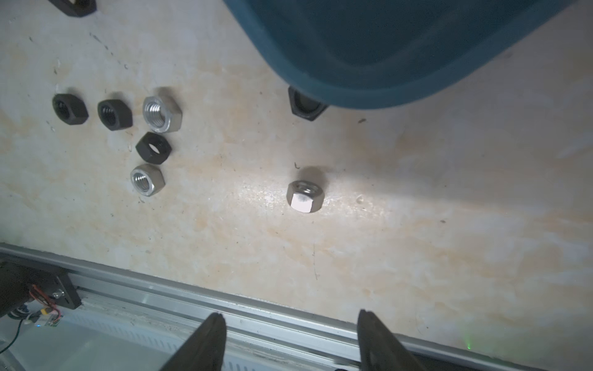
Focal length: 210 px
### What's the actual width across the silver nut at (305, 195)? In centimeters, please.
2.6 cm, roughly.

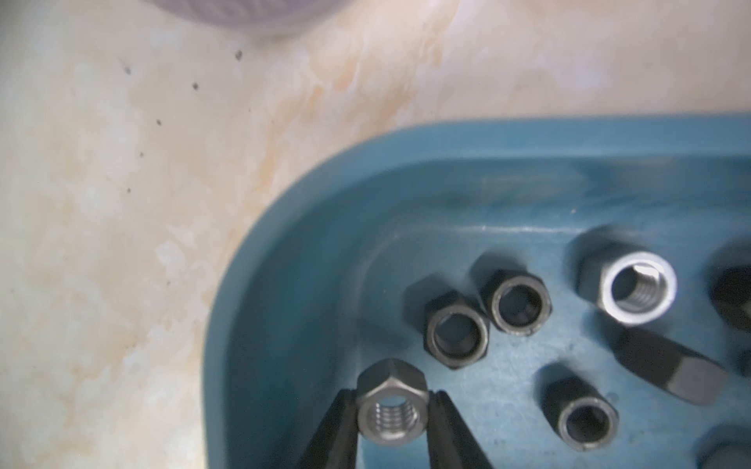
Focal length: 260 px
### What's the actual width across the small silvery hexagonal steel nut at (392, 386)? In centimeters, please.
2.3 cm, roughly.

